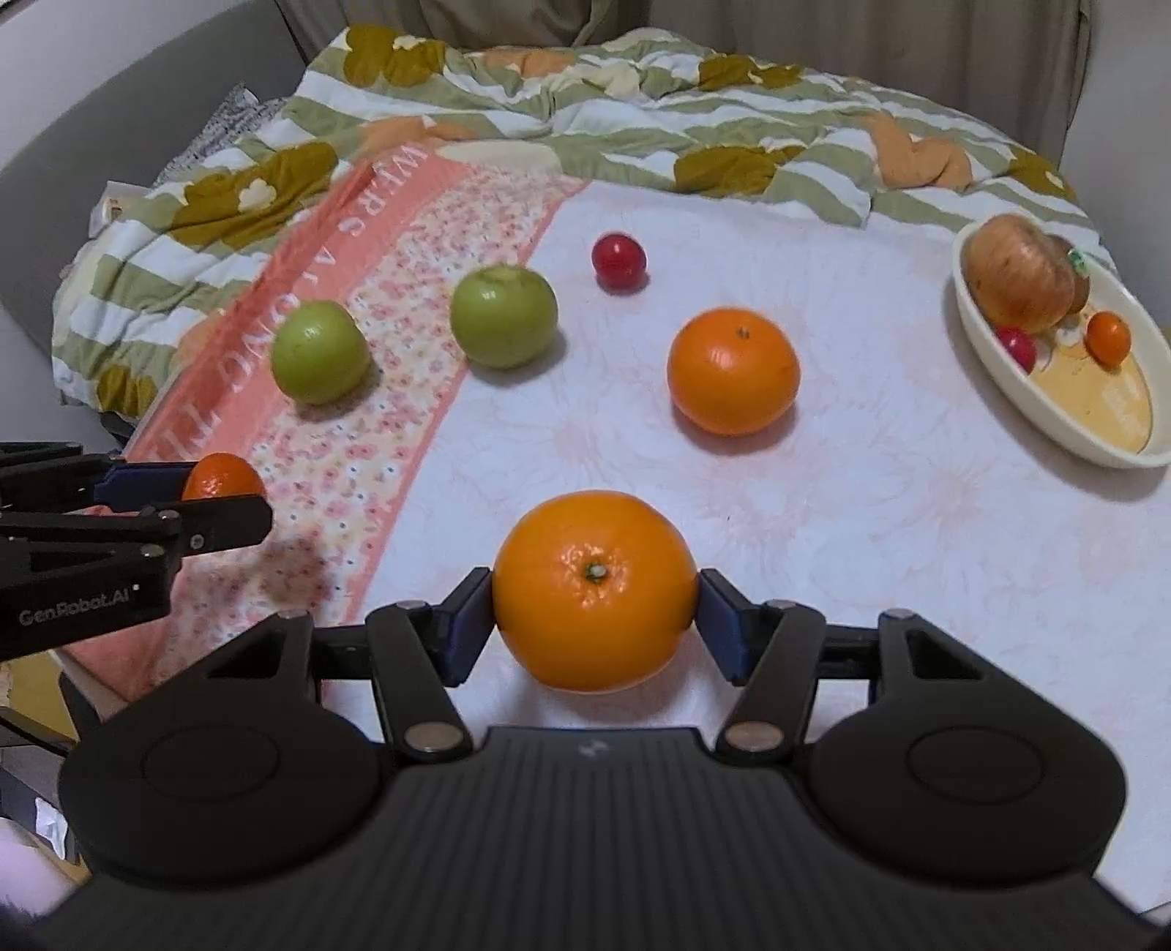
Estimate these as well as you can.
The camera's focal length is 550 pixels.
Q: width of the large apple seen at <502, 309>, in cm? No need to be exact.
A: 5 cm
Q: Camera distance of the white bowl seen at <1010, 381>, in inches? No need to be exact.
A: 8 in
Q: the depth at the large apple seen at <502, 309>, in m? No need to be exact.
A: 0.24 m
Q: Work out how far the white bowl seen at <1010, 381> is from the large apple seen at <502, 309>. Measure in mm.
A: 253 mm
